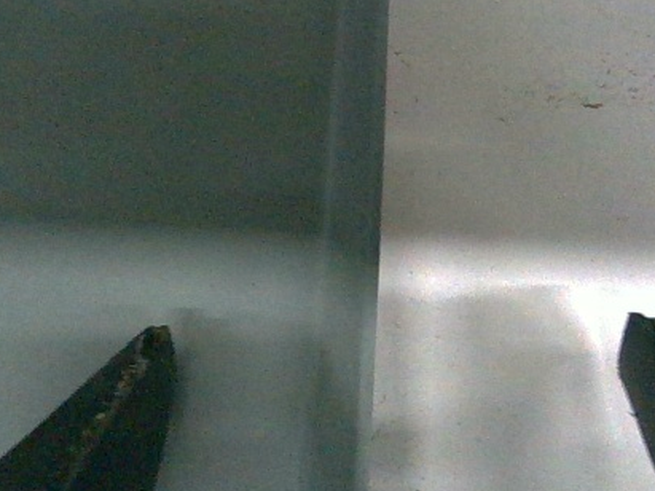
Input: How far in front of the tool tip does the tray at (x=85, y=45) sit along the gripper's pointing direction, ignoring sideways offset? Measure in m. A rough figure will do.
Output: 0.06 m
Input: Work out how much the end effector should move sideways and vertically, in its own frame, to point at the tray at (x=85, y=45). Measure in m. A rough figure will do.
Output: left by 0.06 m, up by 0.03 m
